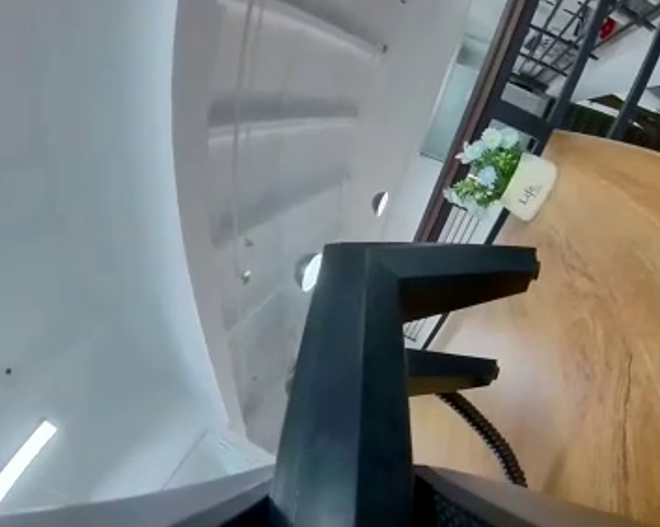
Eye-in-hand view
- Is the spot at (362,369) nearer the camera than the spot at (243,464) is?
- yes
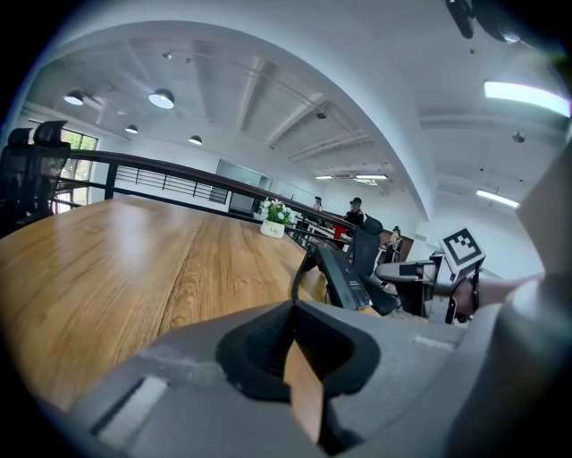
- Is the spot at (266,150) nearer the camera than the spot at (315,122) is?
- no
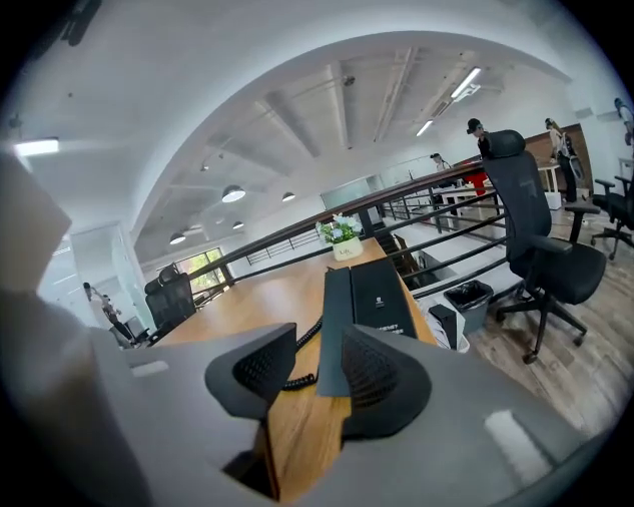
- Is the spot at (360,254) nearer the camera than the spot at (408,318) is?
- no
